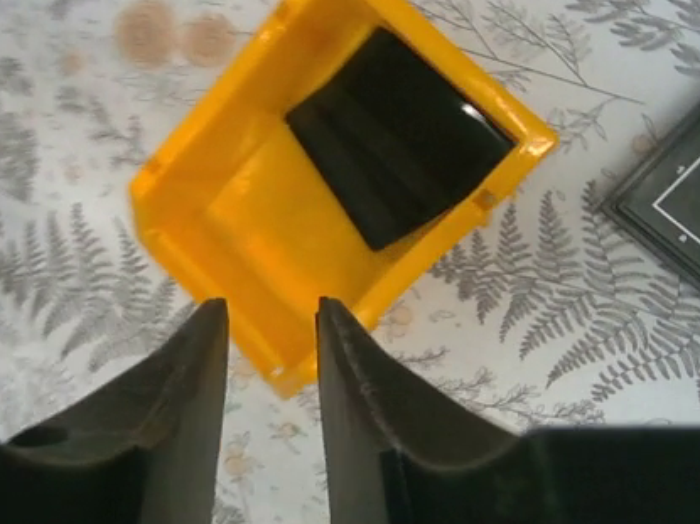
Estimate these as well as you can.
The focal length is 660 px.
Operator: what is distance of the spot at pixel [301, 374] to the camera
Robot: The spot at pixel [301, 374] sits about 12.1 inches away.
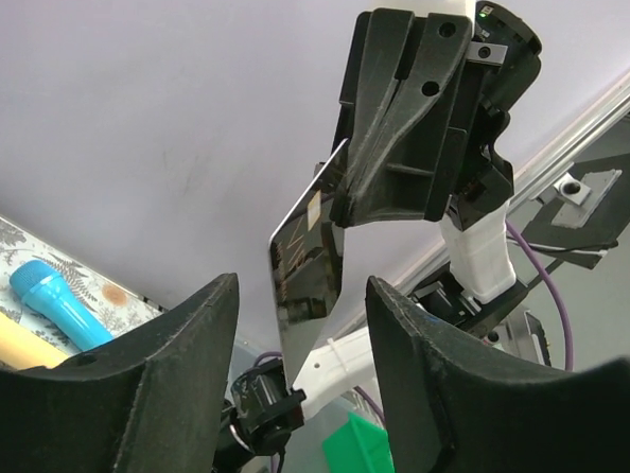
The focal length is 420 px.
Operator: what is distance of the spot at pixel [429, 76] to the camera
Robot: The spot at pixel [429, 76] sits about 7.5 inches away.
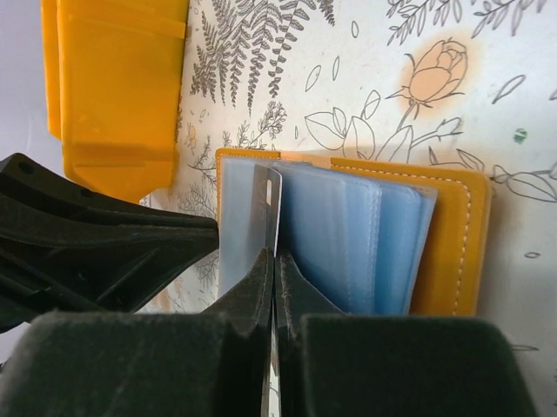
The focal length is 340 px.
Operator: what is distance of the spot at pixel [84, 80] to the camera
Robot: The spot at pixel [84, 80] sits about 8.4 inches away.
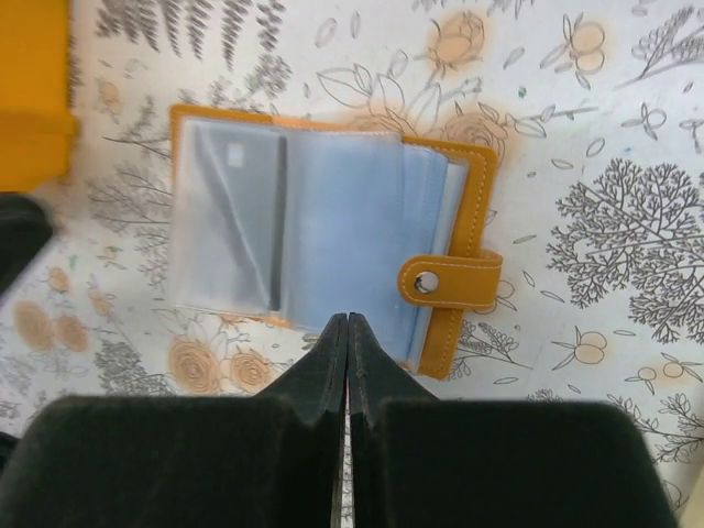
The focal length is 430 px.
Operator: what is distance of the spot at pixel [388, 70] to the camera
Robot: The spot at pixel [388, 70] sits about 6.9 inches away.
